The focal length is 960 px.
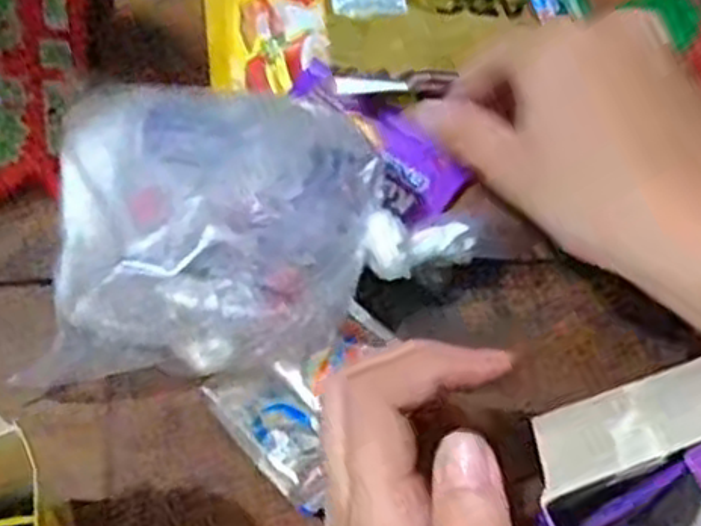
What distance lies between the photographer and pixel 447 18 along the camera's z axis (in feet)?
1.29

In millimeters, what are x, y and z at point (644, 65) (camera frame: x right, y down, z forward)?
(90, -61, 316)

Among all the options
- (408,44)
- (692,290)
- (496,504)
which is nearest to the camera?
(496,504)

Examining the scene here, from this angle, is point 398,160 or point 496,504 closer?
point 496,504

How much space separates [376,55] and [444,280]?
9.2 cm

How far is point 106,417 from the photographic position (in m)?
0.34

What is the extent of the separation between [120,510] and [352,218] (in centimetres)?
13.0

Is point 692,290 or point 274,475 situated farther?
point 274,475

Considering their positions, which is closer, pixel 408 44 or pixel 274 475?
pixel 274 475

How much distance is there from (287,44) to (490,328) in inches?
5.67

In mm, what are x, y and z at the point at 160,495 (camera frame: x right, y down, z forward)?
(-66, 80, 325)

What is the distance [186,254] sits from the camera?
1.007ft

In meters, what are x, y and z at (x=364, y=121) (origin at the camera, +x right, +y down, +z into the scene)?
(0.005, -0.056, 0.393)

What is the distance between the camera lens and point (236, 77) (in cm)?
40.1

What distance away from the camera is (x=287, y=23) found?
0.41m

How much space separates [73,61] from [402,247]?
154 millimetres

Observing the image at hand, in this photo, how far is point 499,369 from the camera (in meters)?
0.26

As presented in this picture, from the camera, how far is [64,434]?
1.083ft

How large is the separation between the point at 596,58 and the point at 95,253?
0.17 metres

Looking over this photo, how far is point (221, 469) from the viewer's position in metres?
0.33

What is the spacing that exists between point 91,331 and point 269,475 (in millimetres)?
79

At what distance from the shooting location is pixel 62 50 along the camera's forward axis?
0.38 meters

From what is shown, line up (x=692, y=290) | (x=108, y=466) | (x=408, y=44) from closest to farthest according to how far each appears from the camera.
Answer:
(x=692, y=290)
(x=108, y=466)
(x=408, y=44)
